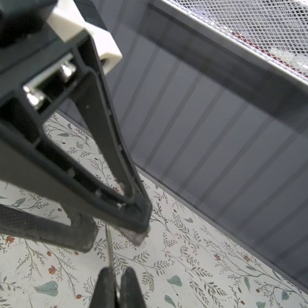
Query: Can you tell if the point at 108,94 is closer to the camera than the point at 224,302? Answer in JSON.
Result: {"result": true}
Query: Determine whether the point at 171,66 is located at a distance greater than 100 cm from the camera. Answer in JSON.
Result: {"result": false}
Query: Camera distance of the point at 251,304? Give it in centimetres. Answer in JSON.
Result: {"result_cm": 50.2}
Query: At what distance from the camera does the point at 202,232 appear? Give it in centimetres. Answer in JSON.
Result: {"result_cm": 58.6}
